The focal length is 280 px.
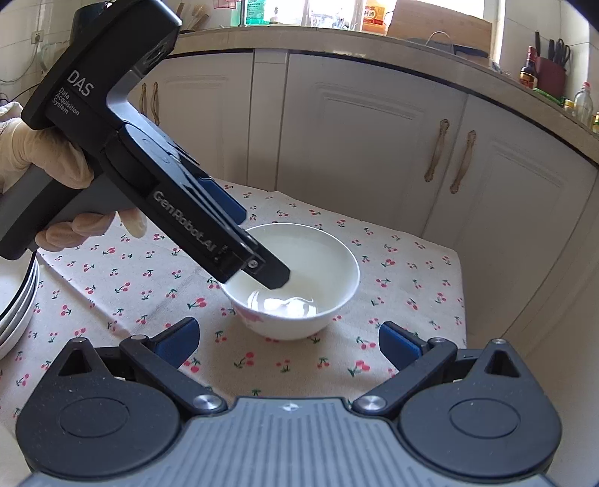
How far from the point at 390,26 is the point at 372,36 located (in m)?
0.50

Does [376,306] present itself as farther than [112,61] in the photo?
Yes

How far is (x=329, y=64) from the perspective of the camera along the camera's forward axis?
0.48 m

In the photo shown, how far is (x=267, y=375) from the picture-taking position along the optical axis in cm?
19.6

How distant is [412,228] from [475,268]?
0.644 feet

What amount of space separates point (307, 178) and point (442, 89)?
0.38 meters

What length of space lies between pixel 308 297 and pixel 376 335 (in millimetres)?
74

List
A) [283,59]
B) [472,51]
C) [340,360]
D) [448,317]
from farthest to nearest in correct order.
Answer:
[472,51], [283,59], [448,317], [340,360]

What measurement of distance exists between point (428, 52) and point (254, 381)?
1.804ft

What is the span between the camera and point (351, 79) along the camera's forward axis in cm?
47.8

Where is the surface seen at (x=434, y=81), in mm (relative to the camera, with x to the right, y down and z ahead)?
(279, -340, 409)

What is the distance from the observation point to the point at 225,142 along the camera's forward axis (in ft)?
2.25

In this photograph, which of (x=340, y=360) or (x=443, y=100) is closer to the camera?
(x=340, y=360)

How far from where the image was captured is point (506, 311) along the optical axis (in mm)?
598

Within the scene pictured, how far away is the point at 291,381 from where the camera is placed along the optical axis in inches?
7.54

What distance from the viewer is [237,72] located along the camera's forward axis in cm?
55.8

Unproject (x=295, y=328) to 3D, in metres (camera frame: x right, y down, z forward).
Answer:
(0.004, 0.049, 0.189)

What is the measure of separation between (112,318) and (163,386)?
7.87 inches

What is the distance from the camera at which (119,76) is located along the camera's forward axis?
0.09 metres

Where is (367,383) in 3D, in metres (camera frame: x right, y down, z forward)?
(0.059, 0.096, 0.193)

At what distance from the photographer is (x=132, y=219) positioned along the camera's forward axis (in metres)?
0.16

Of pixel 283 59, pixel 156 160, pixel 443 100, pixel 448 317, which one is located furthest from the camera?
pixel 283 59

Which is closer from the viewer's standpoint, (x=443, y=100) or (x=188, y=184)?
(x=188, y=184)
